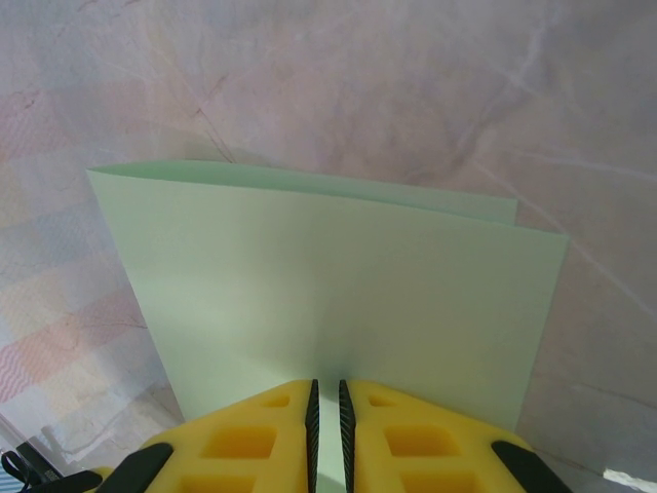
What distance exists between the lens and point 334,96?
65 mm

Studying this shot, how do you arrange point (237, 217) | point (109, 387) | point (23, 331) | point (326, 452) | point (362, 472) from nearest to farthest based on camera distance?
1. point (362, 472)
2. point (237, 217)
3. point (326, 452)
4. point (109, 387)
5. point (23, 331)

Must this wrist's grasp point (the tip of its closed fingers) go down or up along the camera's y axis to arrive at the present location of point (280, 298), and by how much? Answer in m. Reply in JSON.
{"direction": "up", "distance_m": 0.024}

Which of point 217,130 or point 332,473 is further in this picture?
point 332,473

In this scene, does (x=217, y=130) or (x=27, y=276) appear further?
(x=27, y=276)

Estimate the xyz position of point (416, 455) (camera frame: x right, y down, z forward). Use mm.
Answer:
(16, 36, 70)

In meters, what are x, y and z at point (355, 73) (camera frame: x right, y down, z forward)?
(0.005, -0.026, 0.061)

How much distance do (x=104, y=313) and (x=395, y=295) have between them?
0.136 metres

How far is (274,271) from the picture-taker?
8.3cm

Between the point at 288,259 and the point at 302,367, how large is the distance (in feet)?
0.095

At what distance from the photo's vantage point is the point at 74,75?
0.104 m

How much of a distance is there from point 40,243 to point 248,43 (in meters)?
0.152

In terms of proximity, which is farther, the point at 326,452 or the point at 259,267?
the point at 326,452

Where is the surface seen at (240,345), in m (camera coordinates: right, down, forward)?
(-0.021, 0.025, 0.101)

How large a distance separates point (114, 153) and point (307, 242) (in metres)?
0.068

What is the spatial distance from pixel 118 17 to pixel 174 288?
6.2 centimetres

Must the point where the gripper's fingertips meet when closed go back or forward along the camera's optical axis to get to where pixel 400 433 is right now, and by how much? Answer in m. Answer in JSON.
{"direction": "back", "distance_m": 0.024}

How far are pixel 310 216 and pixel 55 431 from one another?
36.7cm

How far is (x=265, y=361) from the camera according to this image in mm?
100

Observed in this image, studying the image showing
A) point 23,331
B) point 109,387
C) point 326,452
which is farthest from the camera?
point 23,331

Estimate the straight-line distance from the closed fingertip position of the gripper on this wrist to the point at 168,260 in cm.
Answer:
5.1

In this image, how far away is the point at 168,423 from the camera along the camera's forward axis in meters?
0.168

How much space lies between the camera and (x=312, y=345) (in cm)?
8.8

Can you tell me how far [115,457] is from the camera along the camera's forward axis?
9.71 inches

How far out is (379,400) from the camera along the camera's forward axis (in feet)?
0.258

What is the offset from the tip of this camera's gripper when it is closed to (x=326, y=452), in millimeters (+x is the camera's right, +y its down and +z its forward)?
(-1, 18, 12)

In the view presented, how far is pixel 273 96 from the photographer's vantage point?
7.1 centimetres
